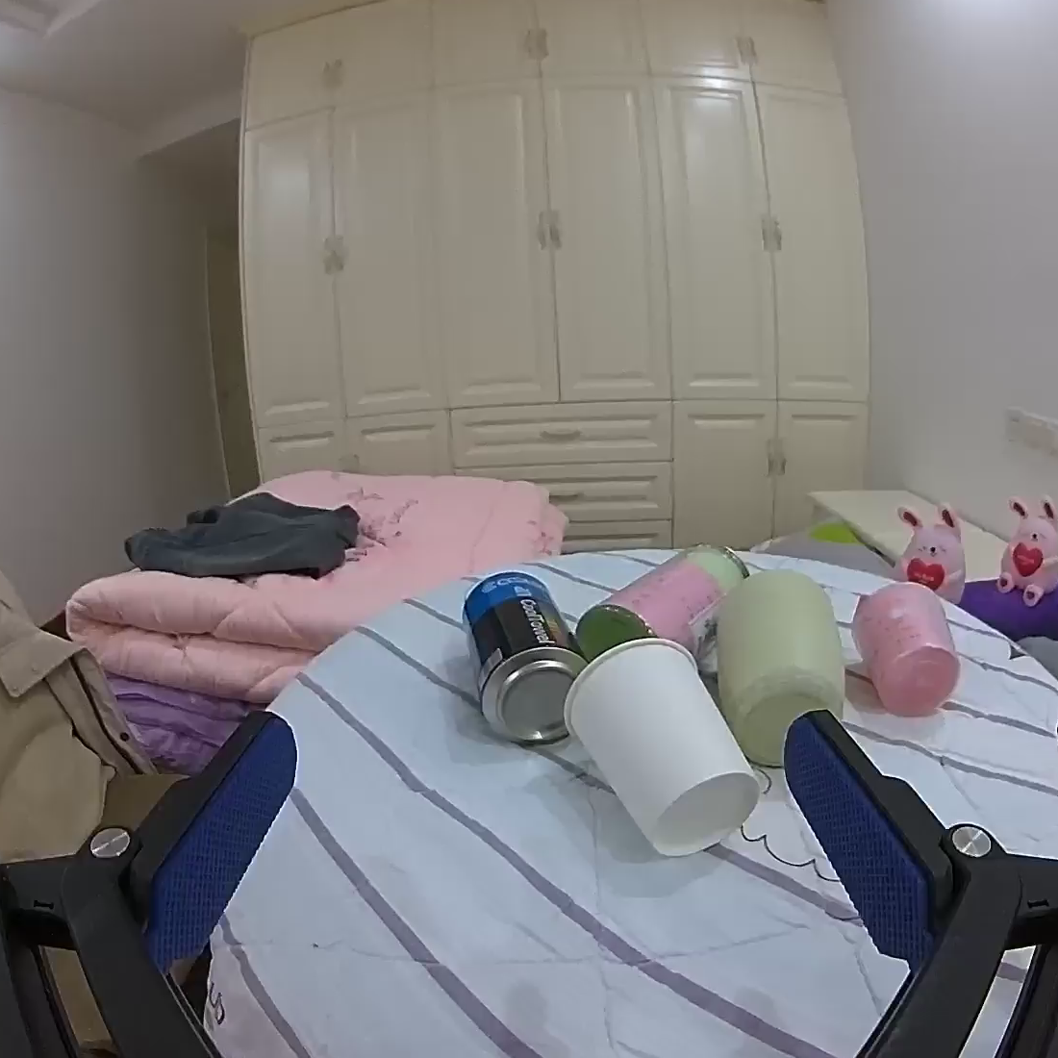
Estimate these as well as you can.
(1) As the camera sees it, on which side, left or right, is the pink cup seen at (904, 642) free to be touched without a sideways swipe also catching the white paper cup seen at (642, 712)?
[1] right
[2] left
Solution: 1
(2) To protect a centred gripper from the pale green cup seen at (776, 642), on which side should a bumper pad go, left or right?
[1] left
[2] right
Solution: 2
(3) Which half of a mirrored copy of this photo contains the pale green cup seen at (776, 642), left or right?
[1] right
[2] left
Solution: 2
